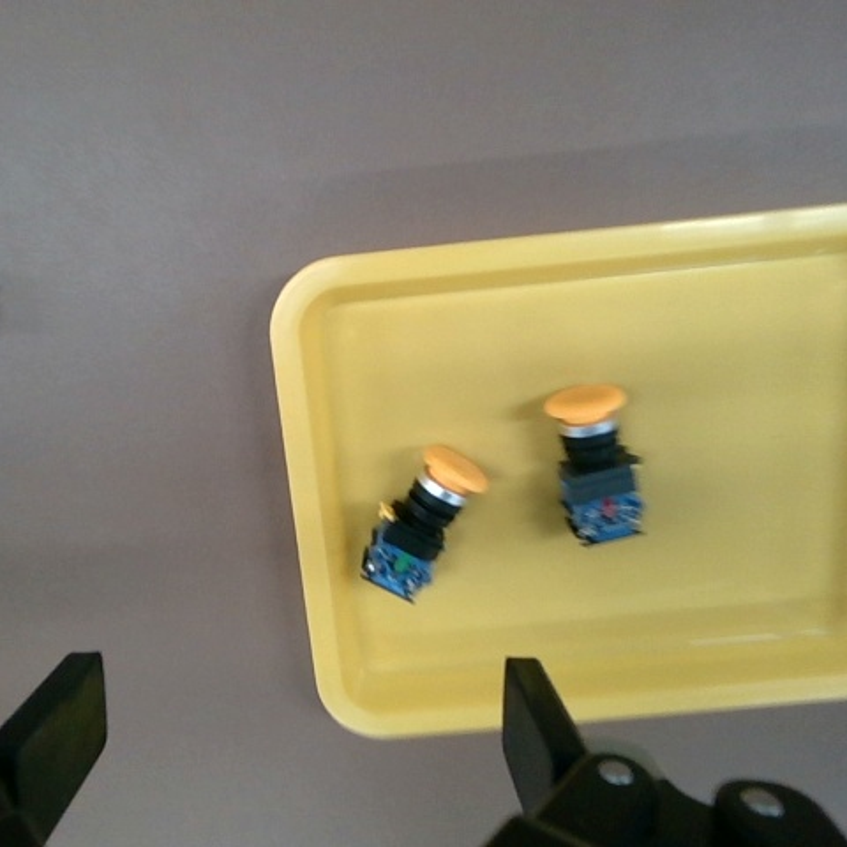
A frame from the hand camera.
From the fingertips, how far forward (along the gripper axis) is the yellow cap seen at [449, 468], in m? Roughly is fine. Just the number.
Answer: 0.19
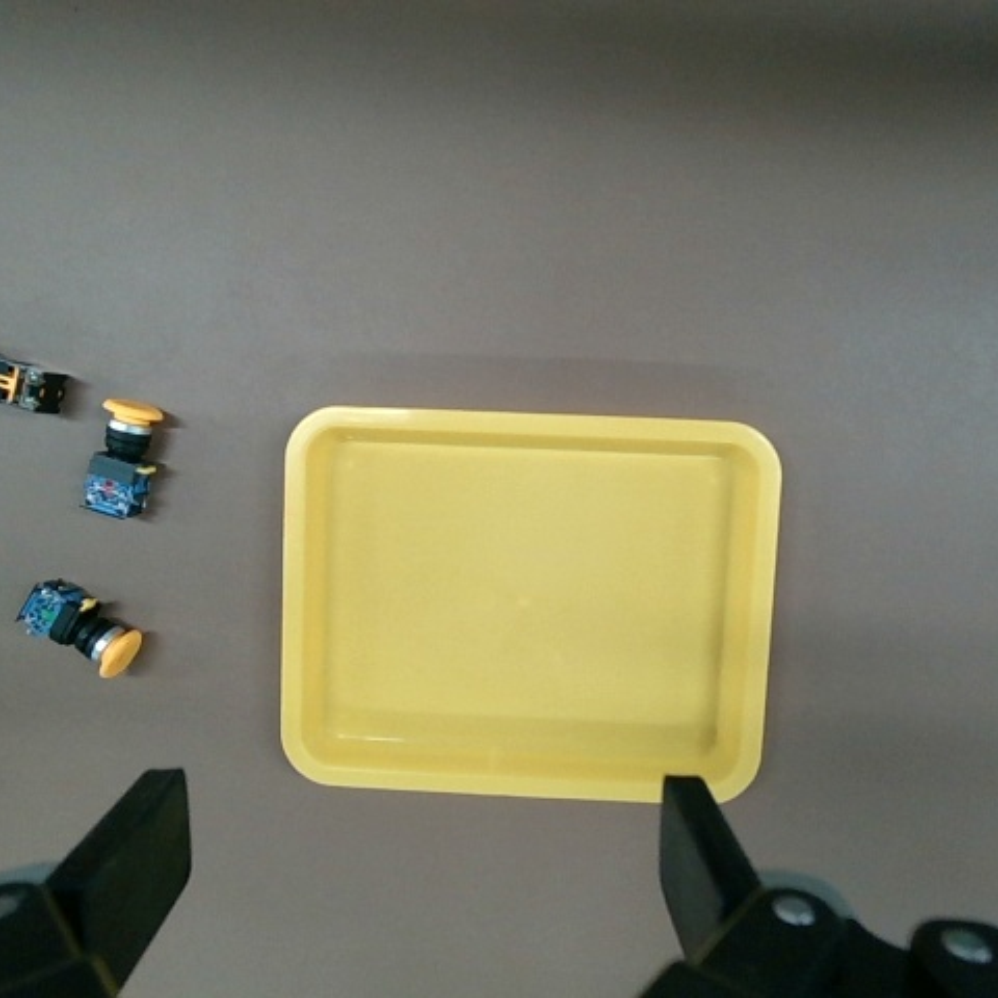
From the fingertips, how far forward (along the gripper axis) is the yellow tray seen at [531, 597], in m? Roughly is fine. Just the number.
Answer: 0.41
